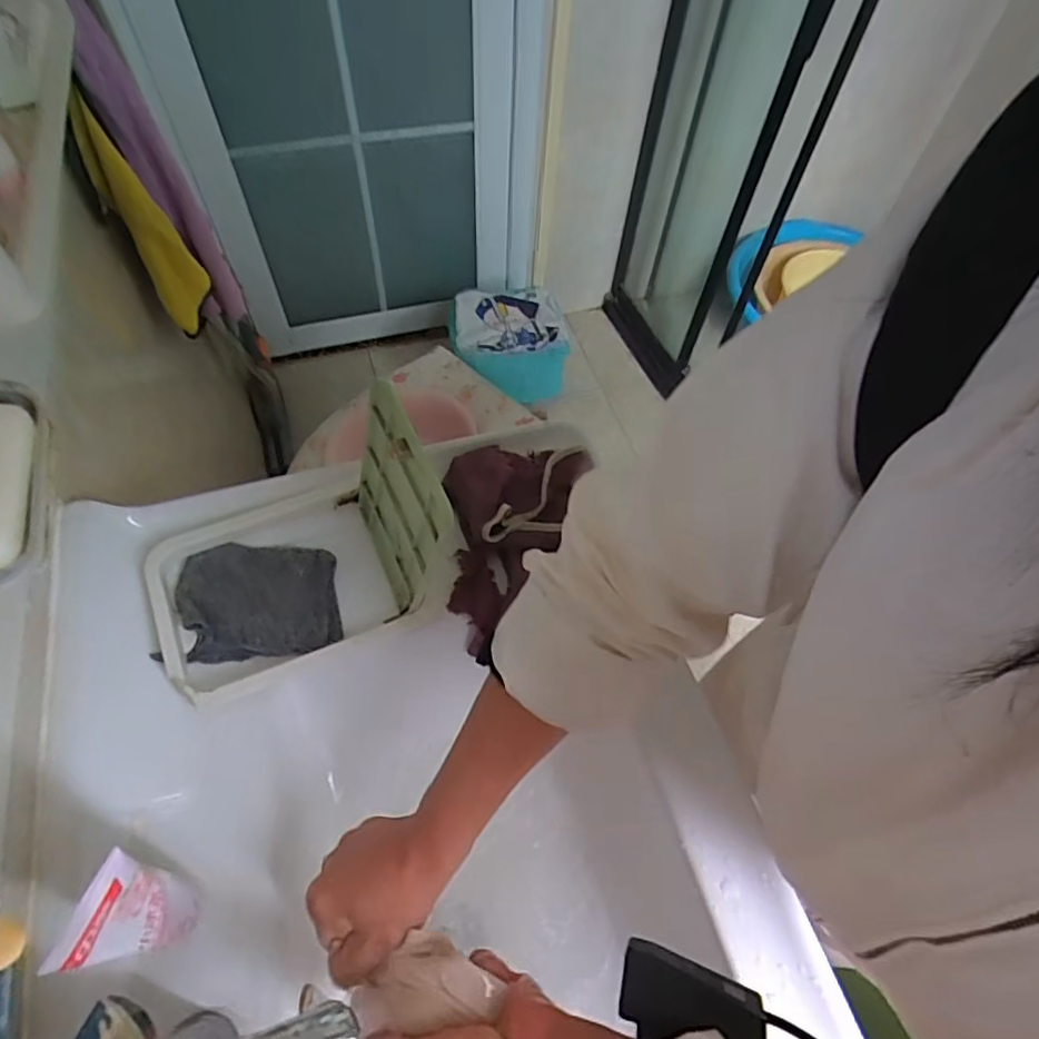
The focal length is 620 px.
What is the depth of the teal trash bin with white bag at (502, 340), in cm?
146.2
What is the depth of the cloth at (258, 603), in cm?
53.2
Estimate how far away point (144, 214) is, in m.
0.767
